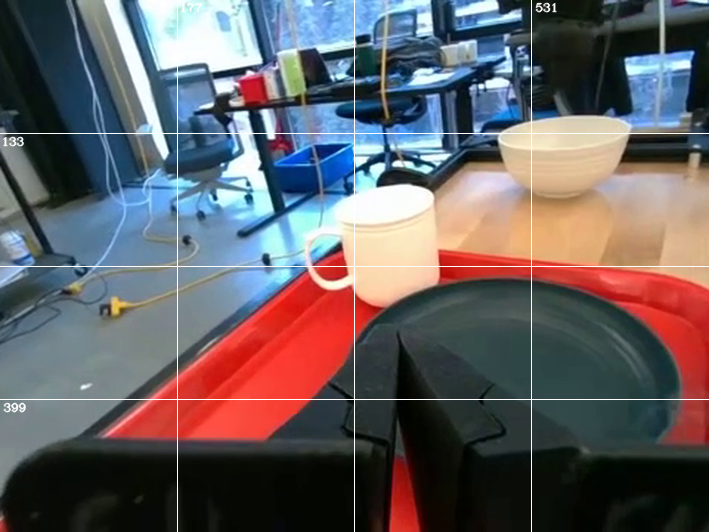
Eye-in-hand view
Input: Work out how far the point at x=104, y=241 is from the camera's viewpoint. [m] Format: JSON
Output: {"answer_m": 3.48}
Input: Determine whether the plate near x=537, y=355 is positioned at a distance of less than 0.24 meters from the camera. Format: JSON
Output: {"answer": false}
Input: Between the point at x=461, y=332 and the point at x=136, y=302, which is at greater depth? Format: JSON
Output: {"answer": "point at x=136, y=302"}
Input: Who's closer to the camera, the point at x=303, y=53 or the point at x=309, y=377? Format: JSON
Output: {"answer": "point at x=309, y=377"}
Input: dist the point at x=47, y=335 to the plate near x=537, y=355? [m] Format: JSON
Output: {"answer_m": 2.68}
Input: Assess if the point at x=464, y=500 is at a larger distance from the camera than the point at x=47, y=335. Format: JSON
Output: {"answer": false}
